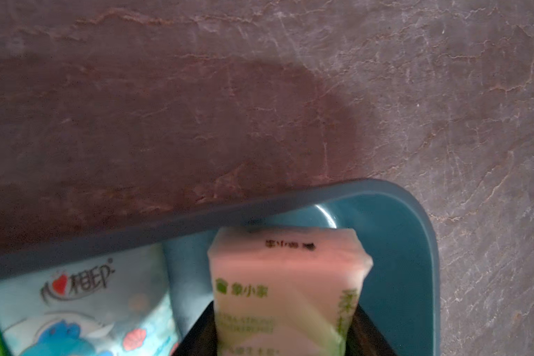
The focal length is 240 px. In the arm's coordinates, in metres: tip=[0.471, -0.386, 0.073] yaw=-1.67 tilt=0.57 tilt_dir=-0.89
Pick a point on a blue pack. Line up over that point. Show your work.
Blue pack: pixel (94, 313)
Going straight down, the gripper lands at: (282, 310)
Offset right in the image ~ -0.067 m
Offset up in the image ~ 0.003 m
Image right, in the arm's axes = (cos(yaw), sin(yaw)) = (cos(-1.67), sin(-1.67)) = (-0.099, -0.995)
Image up, in the arm's axes = (-sin(yaw), cos(yaw)) = (0.995, -0.099)
Move = offset right * image right + offset up * image up = -0.067 * (-0.099, -0.995) + 0.003 * (0.995, -0.099) = (0.010, 0.066) m
Goal = tip + move = (0.471, -0.386) + (0.010, 0.066) = (0.481, -0.320) m
Distance to move = sqrt(0.010**2 + 0.066**2) = 0.067 m
Lined up before the move (within 0.02 m)? 0.067 >= 0.02, so no
